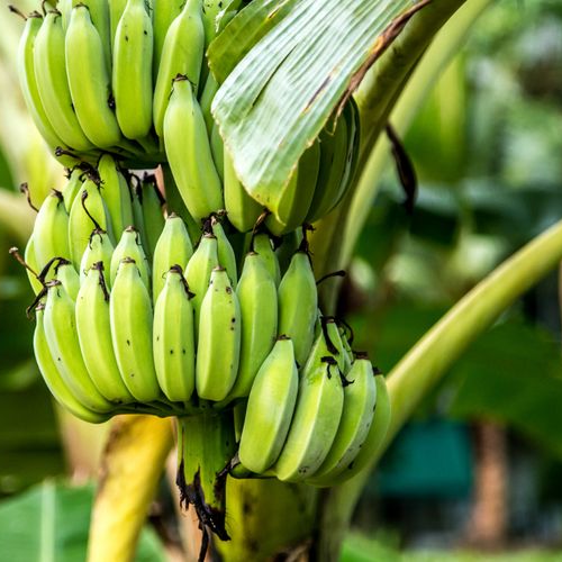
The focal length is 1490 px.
Roughly how long would you say the unripe banana located at <313, 416> is? Tell me briefly. -> Along its longest axis, the unripe banana located at <313, 416> measures 13 centimeters.
narrower than 5.8 centimeters, the unripe banana located at <313, 416>? Reply YES or NO. -> YES
Say the depth of the unripe banana located at <313, 416>. Tell me briefly. -> The unripe banana located at <313, 416> lies at roughly 130 centimeters from the camera.
